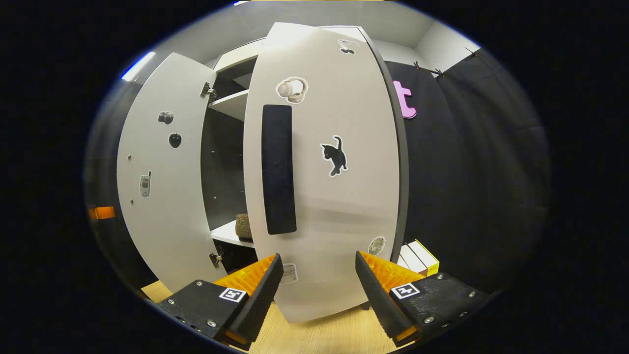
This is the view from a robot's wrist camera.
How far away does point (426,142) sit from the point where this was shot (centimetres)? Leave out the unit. 62.4
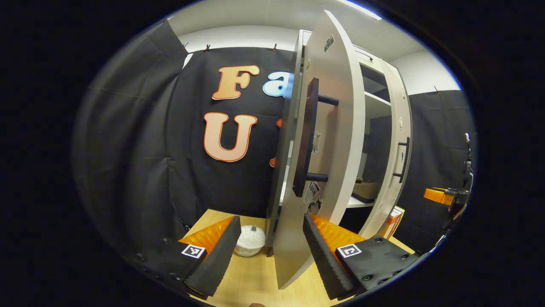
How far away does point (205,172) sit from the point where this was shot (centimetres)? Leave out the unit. 75.5
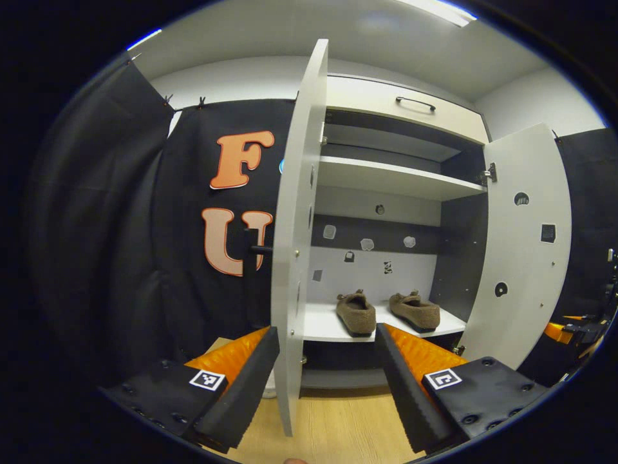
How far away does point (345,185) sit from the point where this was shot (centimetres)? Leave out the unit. 68.9
